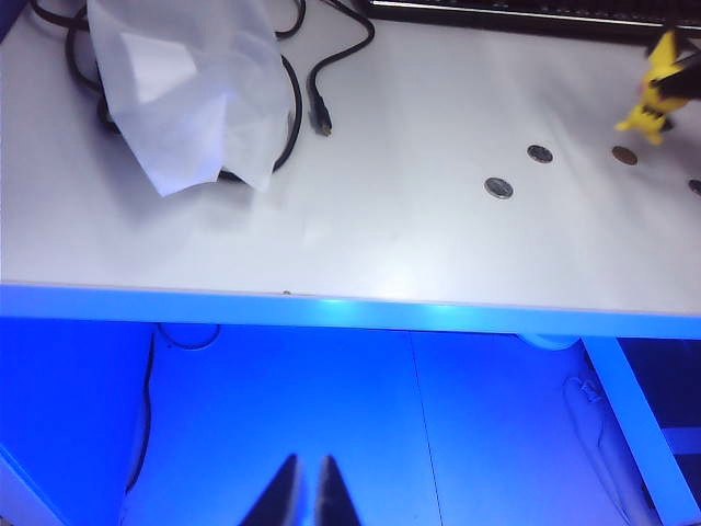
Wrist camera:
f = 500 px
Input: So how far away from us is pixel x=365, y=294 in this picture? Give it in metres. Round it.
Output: 0.24 m
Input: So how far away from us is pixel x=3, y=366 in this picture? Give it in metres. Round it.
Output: 0.21 m
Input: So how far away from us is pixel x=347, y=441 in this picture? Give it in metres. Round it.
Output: 0.34 m
